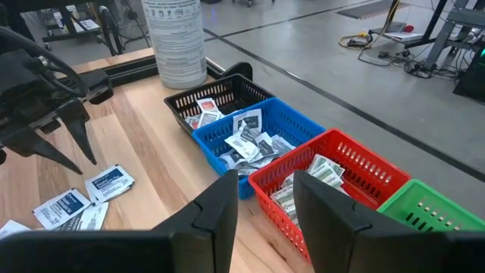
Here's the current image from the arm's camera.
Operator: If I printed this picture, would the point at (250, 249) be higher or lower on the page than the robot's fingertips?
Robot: lower
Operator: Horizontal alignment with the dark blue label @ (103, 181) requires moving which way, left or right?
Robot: left
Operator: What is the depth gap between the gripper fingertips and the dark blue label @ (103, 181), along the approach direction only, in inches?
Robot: approx. 8.0 inches
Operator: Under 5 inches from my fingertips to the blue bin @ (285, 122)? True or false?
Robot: false
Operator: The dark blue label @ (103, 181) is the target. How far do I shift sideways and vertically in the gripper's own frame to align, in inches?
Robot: 8.1 inches left, 4.9 inches down
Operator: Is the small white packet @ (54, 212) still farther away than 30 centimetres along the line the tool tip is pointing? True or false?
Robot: false
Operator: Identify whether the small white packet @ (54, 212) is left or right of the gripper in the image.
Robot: left
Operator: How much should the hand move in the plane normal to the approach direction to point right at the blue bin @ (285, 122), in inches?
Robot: 2.2 inches right, 2.4 inches down
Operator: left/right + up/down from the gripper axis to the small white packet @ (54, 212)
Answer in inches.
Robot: 9.7 inches left, 5.5 inches down
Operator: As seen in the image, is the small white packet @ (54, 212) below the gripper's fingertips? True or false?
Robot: true
